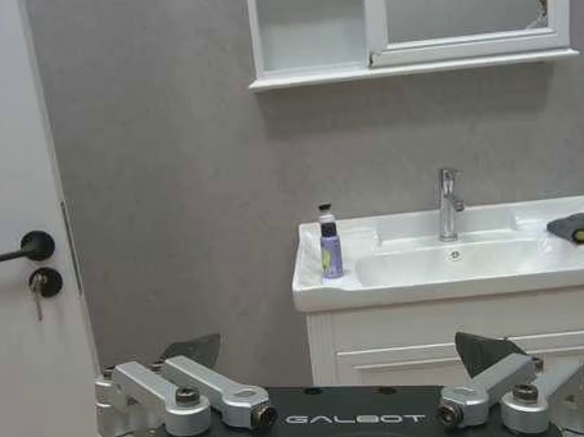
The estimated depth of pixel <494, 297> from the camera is 94.0 cm.
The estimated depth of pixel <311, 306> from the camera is 96.0 cm.
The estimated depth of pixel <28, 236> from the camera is 85.3 cm.
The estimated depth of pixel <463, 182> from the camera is 136.3 cm.
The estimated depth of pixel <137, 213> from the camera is 142.6 cm.
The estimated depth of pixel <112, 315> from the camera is 149.3 cm.
